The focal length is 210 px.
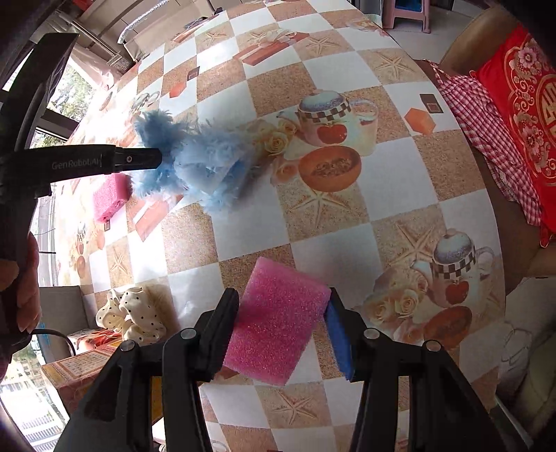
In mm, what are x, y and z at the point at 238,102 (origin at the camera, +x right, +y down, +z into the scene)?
(-45, -144, 193)

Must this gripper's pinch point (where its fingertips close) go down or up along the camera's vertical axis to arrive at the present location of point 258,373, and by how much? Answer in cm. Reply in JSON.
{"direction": "down", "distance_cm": 3.7}

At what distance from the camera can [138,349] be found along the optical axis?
0.202ft

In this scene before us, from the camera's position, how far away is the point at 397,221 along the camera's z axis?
0.150 m

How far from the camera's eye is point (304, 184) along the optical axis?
0.562 ft

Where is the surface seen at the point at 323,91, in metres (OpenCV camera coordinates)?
(0.042, -0.143, 0.171)

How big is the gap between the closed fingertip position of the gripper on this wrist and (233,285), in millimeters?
65

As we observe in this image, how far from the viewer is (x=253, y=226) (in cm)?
17.9

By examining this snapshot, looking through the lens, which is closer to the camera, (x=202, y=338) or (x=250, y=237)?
(x=202, y=338)

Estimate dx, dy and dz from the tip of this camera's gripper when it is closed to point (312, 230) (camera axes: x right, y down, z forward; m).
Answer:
(0.024, -0.042, 0.037)

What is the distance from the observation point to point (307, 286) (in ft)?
0.341

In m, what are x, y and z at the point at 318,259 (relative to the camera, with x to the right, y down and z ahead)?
(0.030, 0.017, 0.164)

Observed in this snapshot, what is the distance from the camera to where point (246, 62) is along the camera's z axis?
0.643 feet

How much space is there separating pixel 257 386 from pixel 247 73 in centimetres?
33.4

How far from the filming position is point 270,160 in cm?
18.0

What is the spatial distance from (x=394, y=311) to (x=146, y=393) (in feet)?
0.553

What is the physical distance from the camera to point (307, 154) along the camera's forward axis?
172mm

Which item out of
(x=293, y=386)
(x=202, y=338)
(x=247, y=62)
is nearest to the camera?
(x=202, y=338)

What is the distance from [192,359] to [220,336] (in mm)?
17

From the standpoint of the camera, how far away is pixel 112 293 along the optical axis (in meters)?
0.179

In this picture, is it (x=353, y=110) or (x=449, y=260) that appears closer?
(x=449, y=260)

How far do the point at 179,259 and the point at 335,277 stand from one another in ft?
0.482

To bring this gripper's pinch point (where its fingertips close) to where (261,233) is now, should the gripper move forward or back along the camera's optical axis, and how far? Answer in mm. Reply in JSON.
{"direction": "forward", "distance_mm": 48}

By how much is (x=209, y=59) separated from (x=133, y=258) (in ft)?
0.941

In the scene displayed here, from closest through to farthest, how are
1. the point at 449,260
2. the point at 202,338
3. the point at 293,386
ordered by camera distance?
the point at 202,338, the point at 449,260, the point at 293,386

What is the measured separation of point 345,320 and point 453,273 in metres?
0.128
